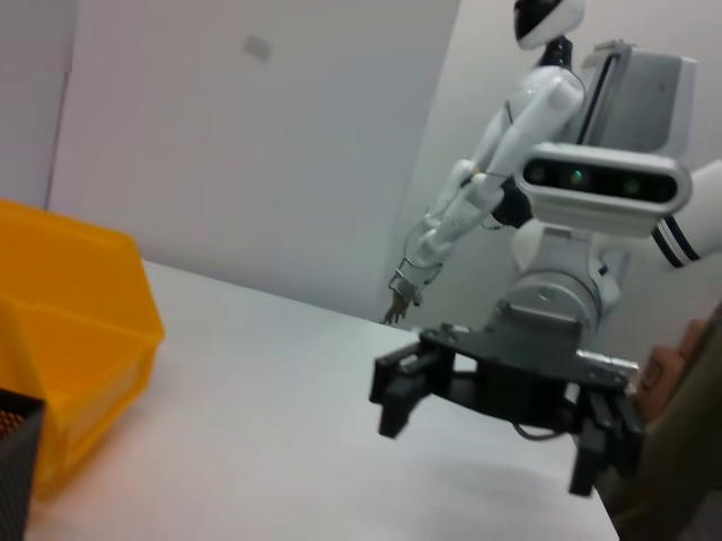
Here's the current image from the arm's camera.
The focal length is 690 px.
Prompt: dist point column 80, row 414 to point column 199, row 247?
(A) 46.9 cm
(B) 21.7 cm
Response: (A) 46.9 cm

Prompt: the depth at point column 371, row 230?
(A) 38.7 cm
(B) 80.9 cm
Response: (B) 80.9 cm

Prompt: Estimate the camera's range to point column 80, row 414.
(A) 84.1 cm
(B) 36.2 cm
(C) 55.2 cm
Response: (B) 36.2 cm

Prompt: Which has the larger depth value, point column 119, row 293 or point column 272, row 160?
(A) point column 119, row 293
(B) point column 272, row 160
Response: (B) point column 272, row 160

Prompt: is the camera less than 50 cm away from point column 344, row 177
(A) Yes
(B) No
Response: (B) No

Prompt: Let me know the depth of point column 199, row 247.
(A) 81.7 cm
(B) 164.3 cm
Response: (A) 81.7 cm

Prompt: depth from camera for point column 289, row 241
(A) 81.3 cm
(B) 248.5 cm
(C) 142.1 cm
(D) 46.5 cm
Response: (A) 81.3 cm

